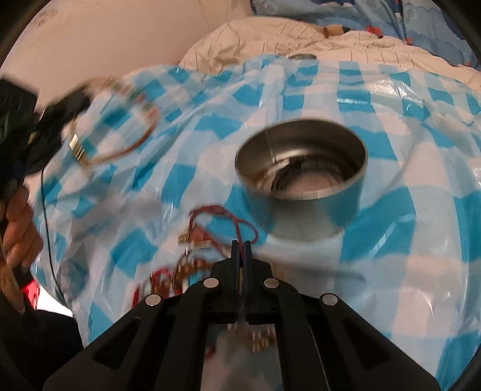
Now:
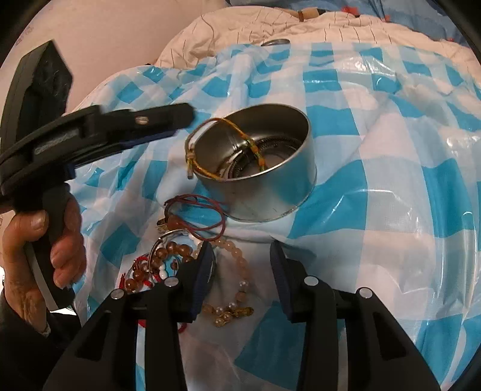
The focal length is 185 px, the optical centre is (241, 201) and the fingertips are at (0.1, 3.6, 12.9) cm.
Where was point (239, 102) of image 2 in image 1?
[274, 114]
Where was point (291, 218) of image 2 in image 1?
[339, 242]
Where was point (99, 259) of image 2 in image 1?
[108, 265]
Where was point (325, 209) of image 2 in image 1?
[376, 235]
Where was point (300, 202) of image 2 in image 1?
[346, 225]
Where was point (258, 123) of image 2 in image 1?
[301, 138]
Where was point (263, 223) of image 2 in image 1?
[309, 244]
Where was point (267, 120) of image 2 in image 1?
[312, 136]
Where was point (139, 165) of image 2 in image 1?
[160, 167]
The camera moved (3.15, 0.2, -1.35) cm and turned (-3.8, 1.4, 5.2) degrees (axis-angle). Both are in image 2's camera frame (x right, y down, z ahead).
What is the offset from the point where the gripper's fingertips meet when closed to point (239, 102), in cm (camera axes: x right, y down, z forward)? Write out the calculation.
Match in image 1: (274, 114)
Lens distortion: too large to triangulate
Depth ≈ 23.8 cm
Right of the camera ≈ -0.3 cm
Down from the camera ≈ -14.1 cm
Offset = (right, down, depth) - fingertips = (-0.3, -14.1, 23.8) - (0.1, 3.6, 12.9) = (-0.4, -17.7, 10.9) cm
Between the fingers? no
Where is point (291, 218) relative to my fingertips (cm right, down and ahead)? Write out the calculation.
Match in image 1: (339, 242)
Lens distortion: too large to triangulate
Depth ≈ 13.2 cm
Right of the camera ≈ 3.7 cm
Down from the camera ≈ 1.3 cm
Offset = (right, down, depth) - fingertips = (3.7, 1.3, 13.2) - (0.1, 3.6, 12.9) = (3.6, -2.3, 0.3) cm
Between the fingers? no
